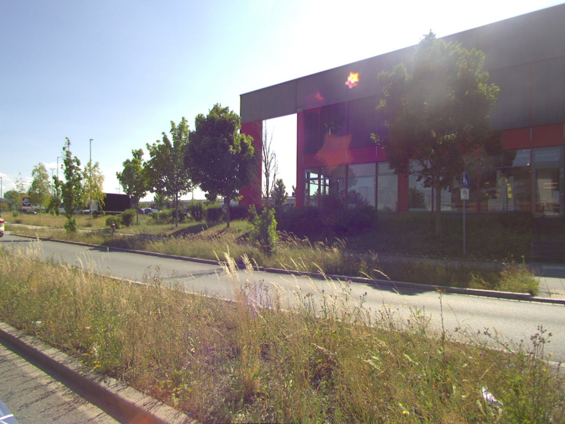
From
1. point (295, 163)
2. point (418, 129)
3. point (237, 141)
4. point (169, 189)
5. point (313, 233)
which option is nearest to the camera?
point (418, 129)

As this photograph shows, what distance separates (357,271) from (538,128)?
53.8ft

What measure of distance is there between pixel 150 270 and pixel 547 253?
13.3 meters

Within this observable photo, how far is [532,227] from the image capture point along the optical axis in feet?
55.7

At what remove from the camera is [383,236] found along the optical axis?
17527 millimetres

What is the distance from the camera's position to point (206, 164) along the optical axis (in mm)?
20846

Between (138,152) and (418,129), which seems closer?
(418,129)

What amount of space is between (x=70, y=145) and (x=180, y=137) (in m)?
7.73

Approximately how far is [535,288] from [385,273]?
3027 millimetres

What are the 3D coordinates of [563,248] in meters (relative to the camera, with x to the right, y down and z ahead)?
(9.67, 1.22, 12.93)

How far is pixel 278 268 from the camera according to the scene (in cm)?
1084

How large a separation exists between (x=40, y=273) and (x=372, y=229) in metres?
15.4

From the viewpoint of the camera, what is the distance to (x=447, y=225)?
1868 cm

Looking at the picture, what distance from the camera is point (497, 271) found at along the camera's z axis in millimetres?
9437

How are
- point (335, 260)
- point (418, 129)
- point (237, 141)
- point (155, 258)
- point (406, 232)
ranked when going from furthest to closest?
point (237, 141)
point (406, 232)
point (418, 129)
point (155, 258)
point (335, 260)

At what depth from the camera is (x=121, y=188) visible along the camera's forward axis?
28.5m

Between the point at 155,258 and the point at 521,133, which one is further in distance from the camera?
the point at 521,133

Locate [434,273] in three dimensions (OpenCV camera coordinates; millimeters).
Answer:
(3655, 1445, 8833)

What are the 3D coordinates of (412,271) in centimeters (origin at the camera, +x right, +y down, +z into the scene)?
(319, 143, 894)

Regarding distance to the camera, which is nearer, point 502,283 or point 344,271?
point 502,283

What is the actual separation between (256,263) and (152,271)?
325 cm

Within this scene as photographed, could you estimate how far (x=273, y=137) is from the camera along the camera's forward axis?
12.8 m

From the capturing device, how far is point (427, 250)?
15220mm
